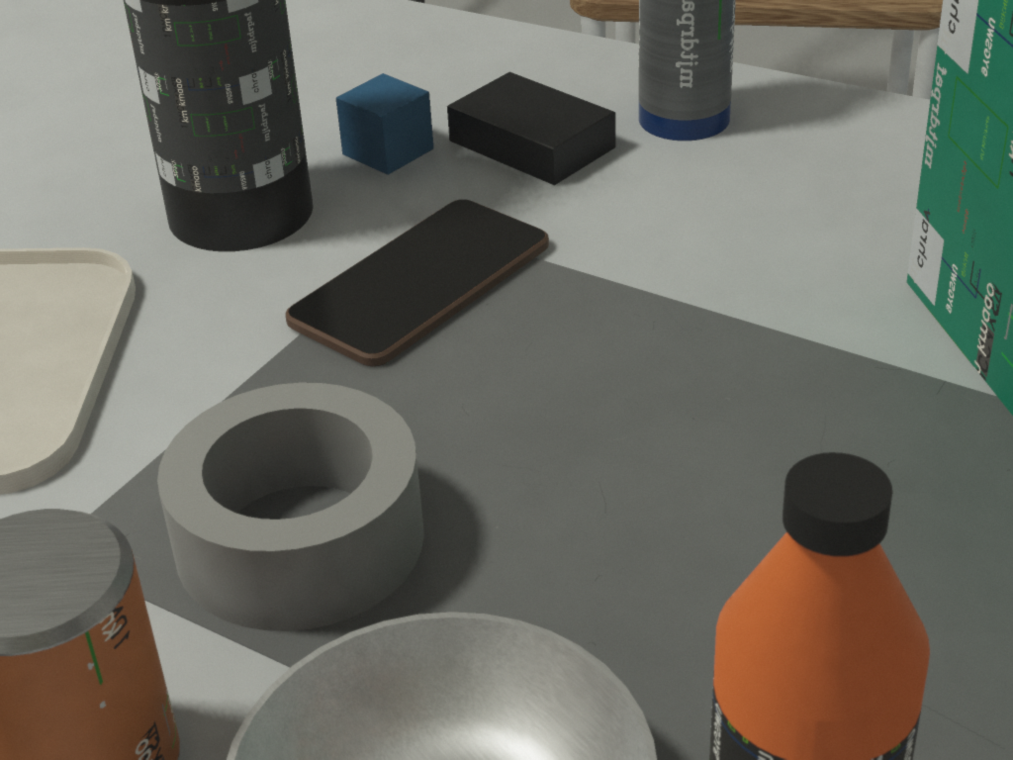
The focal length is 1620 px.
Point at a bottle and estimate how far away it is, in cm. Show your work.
Pixel: (822, 631)
Endpoints: (725, 603), (916, 613)
Size in the image = sqrt((916 - 725)**2 + (613 - 603)**2) = 191 px
Real size ~ 5.7 cm
Distance from the camera = focal length * real size / size in the image = 1620 * 5.7 / 191 = 48.3 cm
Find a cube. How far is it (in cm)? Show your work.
Pixel: (385, 123)
Endpoints: (380, 74), (391, 172)
Size in the image = sqrt((391 - 380)**2 + (172 - 74)**2) = 99 px
Real size ~ 6.5 cm
Distance from the camera = focal length * real size / size in the image = 1620 * 6.5 / 99 = 106.4 cm
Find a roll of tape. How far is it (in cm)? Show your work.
Pixel: (304, 551)
Endpoints: (165, 519), (419, 494)
Size in the image = sqrt((419 - 165)**2 + (519 - 494)**2) = 255 px
Real size ~ 11.0 cm
Distance from the camera = focal length * real size / size in the image = 1620 * 11.0 / 255 = 69.9 cm
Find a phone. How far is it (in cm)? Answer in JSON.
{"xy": [415, 282], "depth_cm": 90.1}
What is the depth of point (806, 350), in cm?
85.0
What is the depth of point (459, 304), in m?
0.886
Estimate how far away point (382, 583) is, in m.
0.713
